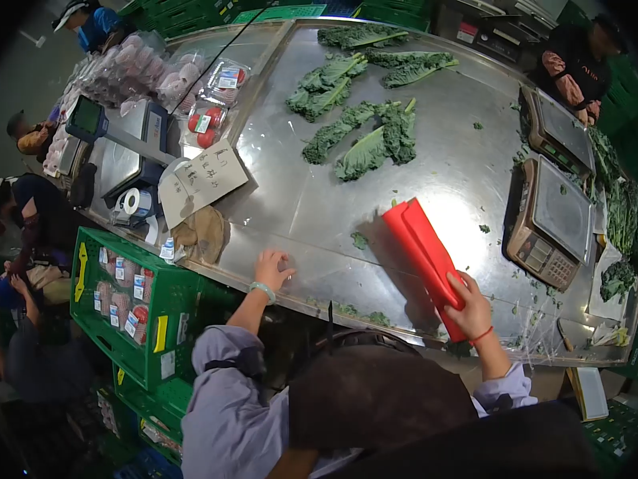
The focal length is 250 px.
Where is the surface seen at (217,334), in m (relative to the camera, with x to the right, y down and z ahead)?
(-0.178, 0.164, 0.381)

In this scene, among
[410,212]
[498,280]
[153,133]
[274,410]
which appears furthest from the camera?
[153,133]

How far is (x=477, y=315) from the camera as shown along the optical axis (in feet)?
1.257

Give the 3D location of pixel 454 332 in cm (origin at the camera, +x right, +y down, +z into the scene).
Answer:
(29.3, 19.8, 44.2)

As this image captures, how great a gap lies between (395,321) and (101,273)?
113.8 cm

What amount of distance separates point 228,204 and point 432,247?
566mm

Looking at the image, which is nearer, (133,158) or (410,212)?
(410,212)

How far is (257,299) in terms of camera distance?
20.27 inches

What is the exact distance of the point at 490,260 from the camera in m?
0.575

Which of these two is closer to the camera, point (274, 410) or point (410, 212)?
point (274, 410)

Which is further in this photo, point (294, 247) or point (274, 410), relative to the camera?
point (294, 247)

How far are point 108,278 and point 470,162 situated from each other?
1366 mm

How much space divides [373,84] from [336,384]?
32.33 inches

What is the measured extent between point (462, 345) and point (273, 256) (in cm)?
50.2

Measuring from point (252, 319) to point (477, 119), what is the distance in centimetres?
90.1

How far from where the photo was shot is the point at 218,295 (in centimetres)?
84.1

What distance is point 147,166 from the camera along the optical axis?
2.076ft

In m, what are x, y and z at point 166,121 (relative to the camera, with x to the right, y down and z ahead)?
(-0.602, -0.472, 0.748)

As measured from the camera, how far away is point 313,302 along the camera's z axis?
634 millimetres

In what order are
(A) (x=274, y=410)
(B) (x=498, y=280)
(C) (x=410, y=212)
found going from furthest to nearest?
(B) (x=498, y=280), (C) (x=410, y=212), (A) (x=274, y=410)

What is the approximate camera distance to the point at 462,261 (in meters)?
0.587

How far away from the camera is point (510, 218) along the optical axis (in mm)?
565

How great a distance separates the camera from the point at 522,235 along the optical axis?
506 millimetres
